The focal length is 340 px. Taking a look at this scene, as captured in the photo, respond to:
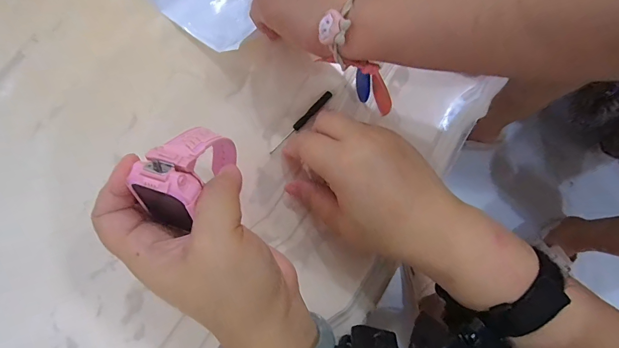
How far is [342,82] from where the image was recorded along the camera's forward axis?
0.311 m

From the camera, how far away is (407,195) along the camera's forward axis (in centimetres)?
21.6

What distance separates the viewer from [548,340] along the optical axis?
0.224 metres

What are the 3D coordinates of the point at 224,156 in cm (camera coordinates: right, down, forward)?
(-6.7, -1.4, 26.9)

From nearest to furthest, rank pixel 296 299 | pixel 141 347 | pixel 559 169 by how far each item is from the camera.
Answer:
pixel 296 299 < pixel 141 347 < pixel 559 169

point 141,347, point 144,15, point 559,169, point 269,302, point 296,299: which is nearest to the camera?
point 269,302

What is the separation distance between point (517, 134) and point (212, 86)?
30.37 inches

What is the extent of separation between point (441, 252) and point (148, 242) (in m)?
0.174

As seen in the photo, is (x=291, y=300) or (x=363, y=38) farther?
(x=363, y=38)

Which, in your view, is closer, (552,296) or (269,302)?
(269,302)

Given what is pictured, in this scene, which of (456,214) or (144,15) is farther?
(144,15)

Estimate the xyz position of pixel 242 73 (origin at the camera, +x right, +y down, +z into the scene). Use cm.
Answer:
(-6.1, -9.2, 31.3)

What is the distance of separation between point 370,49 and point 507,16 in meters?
0.078

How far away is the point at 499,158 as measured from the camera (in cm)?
82.0

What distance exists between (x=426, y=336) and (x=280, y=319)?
111 millimetres

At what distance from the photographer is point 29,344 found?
0.259 m

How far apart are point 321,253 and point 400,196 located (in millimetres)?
92

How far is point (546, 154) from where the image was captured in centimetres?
83.0

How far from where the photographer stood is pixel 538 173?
82.4cm

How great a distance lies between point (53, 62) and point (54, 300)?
0.210m

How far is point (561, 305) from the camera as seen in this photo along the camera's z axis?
0.695 ft

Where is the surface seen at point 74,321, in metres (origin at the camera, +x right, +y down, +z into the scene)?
(-0.181, 0.113, 0.263)

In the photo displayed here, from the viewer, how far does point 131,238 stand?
0.193 metres
